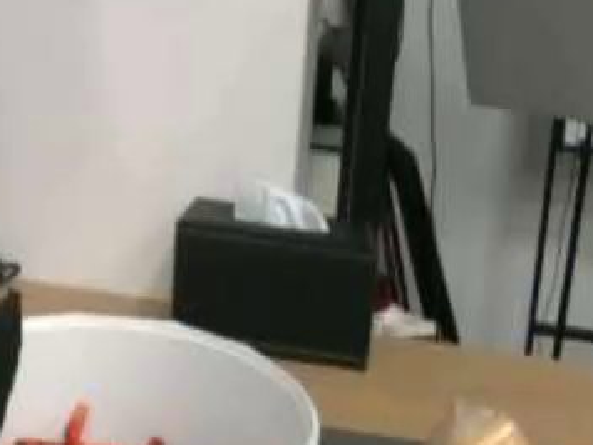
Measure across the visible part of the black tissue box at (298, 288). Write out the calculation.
Physical size ≈ 19.0 cm
Endpoints: (175, 264), (371, 303)
Size in pixels = √((371 - 175)² + (303 - 264)²) = 200 px
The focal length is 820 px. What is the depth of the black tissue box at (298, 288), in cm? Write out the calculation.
Distance = focal length · physical size / size in pixels = 820 · 19.0 / 200 = 77.9 cm
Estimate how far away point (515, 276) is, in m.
3.130
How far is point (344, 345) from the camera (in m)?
0.795
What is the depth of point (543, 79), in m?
1.949
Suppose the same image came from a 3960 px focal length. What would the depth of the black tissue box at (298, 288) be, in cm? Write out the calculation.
Distance = focal length · physical size / size in pixels = 3960 · 19.0 / 200 = 376.2 cm
